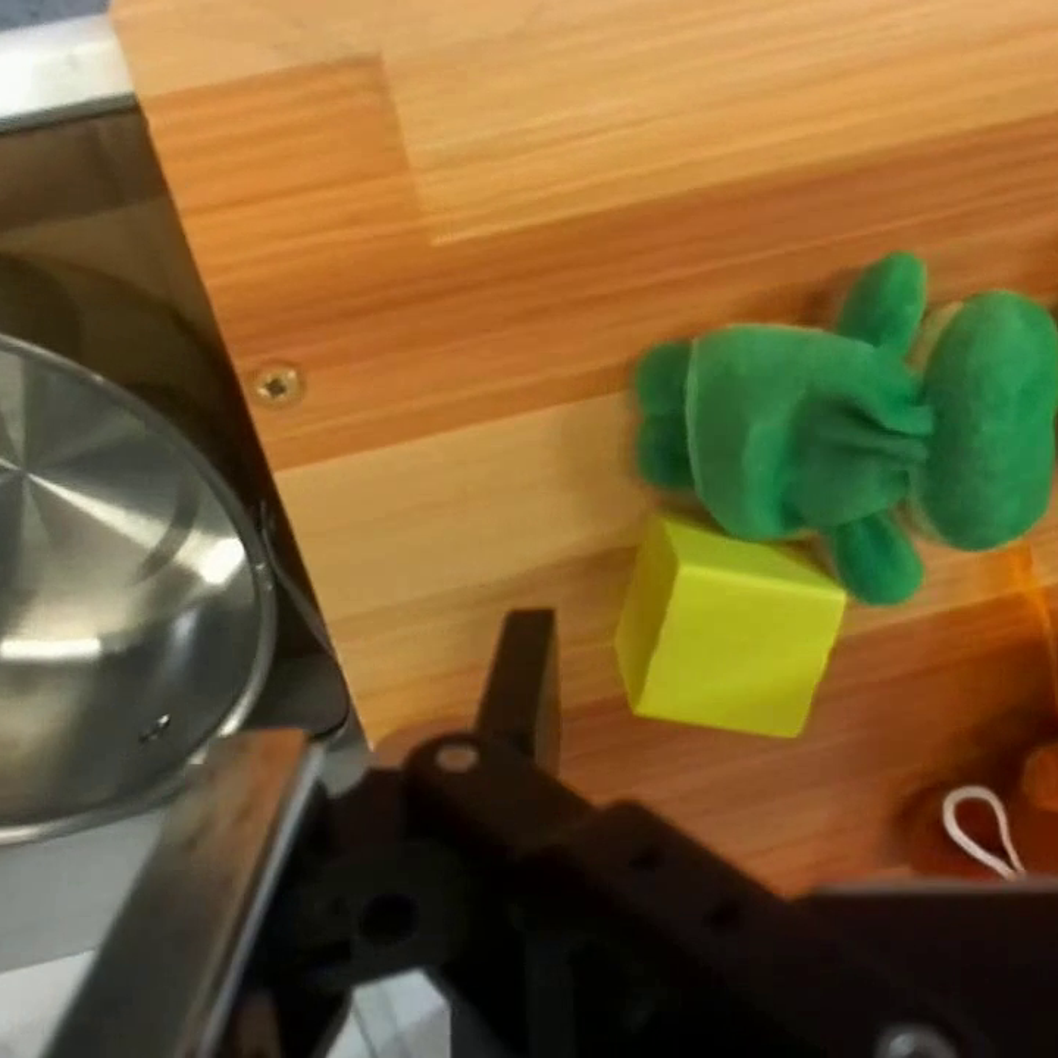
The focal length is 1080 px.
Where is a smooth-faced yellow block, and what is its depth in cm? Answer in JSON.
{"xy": [733, 604], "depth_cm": 18.1}
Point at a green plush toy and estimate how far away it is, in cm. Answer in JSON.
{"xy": [819, 428], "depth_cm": 17.7}
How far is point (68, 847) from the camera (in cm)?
23.7
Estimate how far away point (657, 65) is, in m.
0.17
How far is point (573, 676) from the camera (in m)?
0.21
